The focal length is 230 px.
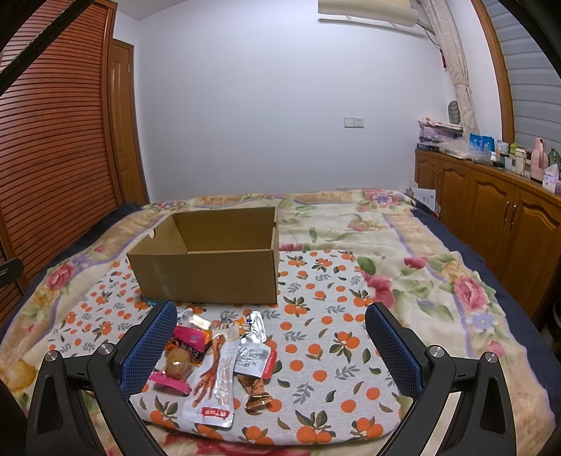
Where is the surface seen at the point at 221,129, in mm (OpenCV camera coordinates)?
(-497, -848, 1768)

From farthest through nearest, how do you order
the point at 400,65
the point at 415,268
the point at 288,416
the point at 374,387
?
the point at 400,65
the point at 415,268
the point at 374,387
the point at 288,416

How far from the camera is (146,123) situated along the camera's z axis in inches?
68.01

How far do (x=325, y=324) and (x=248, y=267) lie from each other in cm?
17.3

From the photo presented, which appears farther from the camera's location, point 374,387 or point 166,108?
point 166,108

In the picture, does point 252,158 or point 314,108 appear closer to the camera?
point 314,108

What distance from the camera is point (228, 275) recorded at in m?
0.402

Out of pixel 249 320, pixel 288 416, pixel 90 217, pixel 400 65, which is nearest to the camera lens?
pixel 288 416

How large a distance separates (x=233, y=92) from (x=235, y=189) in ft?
2.861

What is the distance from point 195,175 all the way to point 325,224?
1.517 m

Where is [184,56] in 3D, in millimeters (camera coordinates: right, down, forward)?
(-842, -1569, 1474)

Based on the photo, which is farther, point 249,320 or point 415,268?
point 415,268

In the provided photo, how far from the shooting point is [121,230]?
0.776 metres

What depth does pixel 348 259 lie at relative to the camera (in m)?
0.562

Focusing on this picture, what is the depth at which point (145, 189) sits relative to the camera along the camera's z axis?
193.9 cm

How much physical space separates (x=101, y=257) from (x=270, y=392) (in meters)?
0.687

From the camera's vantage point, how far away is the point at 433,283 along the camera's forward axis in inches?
18.16

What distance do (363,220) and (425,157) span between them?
128.1 cm

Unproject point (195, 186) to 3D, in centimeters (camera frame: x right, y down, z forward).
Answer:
(-78.7, -39.0, 197.9)

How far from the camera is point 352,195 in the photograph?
1.102m

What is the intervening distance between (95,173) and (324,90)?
5.660 ft

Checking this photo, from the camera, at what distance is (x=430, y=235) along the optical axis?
703mm

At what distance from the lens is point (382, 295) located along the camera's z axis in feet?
1.473
